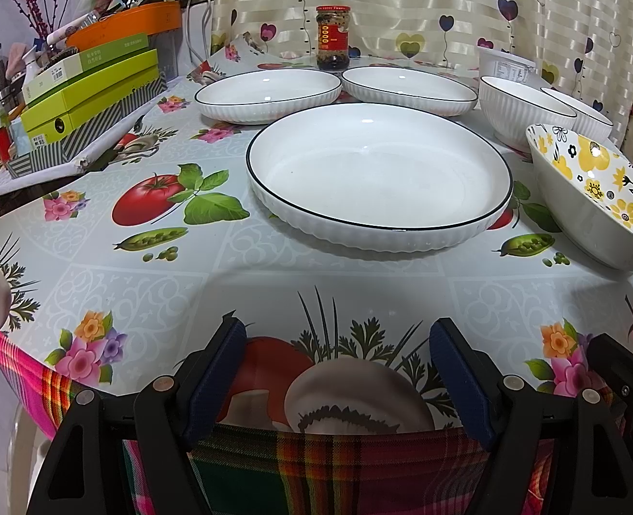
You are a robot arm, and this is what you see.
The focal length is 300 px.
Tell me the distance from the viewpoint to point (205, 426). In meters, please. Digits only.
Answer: 0.072
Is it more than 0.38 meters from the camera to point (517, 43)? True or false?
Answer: true
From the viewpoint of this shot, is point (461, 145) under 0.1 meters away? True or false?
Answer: false
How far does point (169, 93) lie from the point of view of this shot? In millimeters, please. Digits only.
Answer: 383
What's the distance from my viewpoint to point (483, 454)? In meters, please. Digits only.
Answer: 0.082
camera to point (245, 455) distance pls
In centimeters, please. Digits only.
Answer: 9.2
